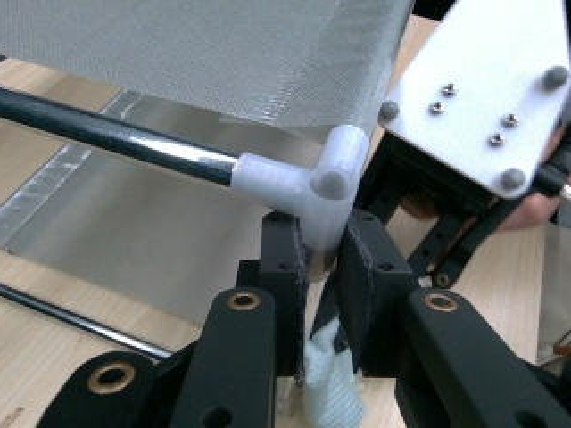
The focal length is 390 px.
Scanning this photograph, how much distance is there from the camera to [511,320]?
0.941 feet

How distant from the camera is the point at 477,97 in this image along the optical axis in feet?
0.41

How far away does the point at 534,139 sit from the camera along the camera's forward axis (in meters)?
0.12

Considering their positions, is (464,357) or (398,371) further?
(398,371)

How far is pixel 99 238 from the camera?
0.31 m

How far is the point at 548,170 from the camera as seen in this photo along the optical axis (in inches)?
5.07

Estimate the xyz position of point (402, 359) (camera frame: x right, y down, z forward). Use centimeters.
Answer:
(2.3, 2.9, 7.6)

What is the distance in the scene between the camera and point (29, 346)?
0.846 feet

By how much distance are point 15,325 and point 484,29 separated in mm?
320

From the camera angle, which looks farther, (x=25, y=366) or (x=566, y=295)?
(x=566, y=295)

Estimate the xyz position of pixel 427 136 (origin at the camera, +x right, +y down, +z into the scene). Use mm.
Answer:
(48, -26, 130)

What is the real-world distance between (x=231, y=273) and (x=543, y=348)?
11.92 inches

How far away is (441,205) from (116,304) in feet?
0.75

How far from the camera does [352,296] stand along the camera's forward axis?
87 mm

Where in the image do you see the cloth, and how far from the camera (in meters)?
(331, 382), 0.192 meters

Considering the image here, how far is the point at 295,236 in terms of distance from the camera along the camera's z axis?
0.09m

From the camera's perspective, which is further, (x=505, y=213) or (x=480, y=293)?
(x=480, y=293)

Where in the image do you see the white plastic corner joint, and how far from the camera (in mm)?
(307, 179), 94 mm

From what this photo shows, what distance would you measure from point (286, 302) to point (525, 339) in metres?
0.28
